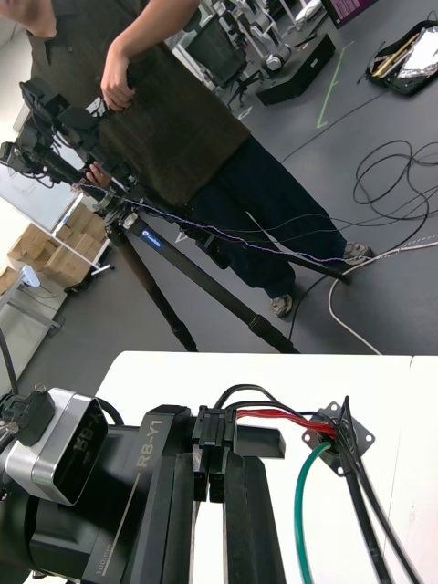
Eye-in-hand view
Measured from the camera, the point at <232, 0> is 349.5 centimeters away.
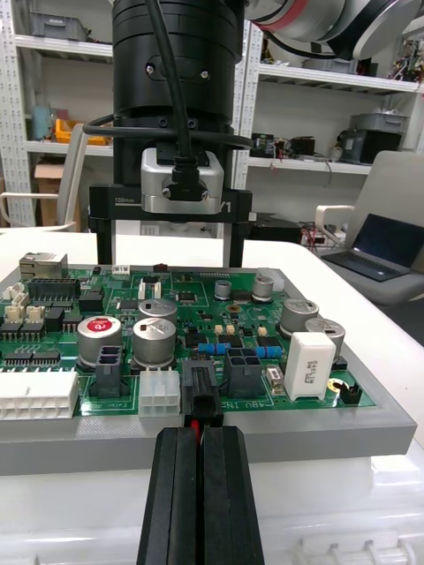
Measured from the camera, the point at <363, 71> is 255.9 centimeters away.
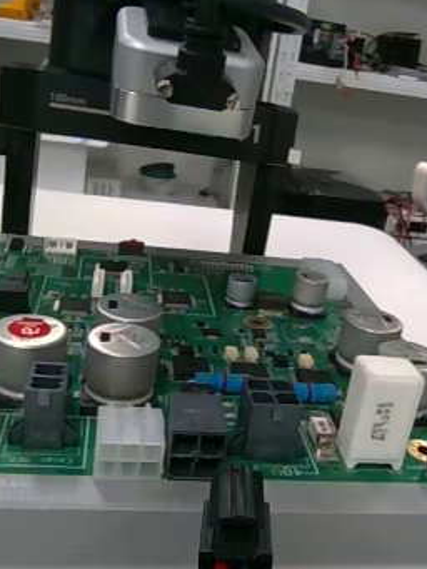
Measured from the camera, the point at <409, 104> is 295.1 centimeters away.
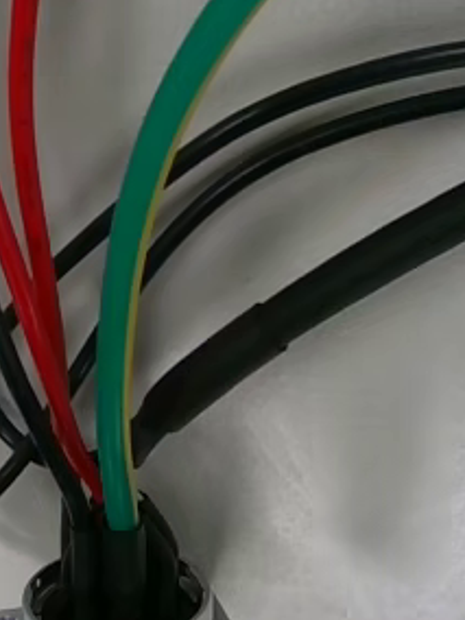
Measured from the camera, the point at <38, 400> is 8.8 centimeters away.
